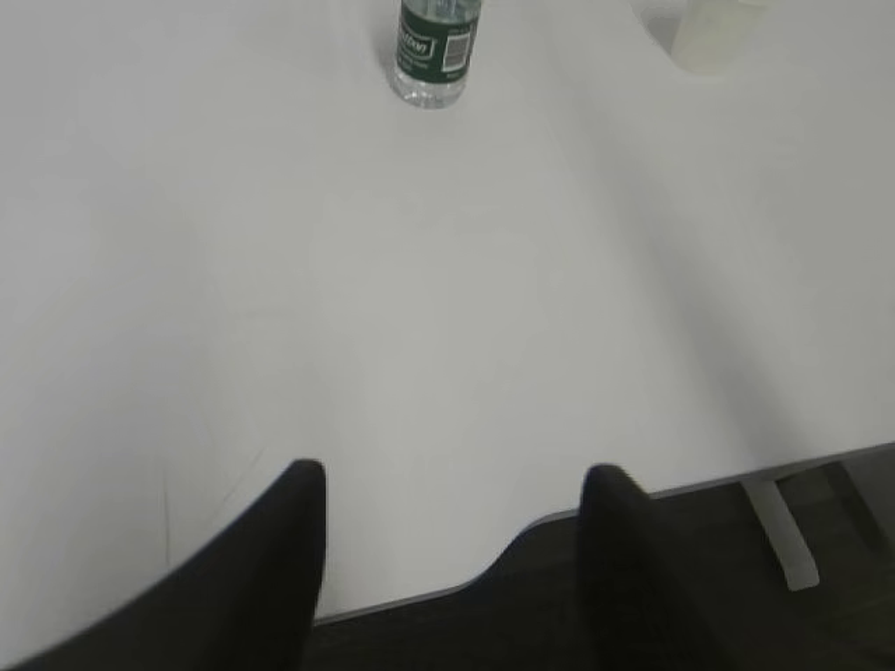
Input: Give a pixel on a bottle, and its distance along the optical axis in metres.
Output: <437, 53>, 0.48 m
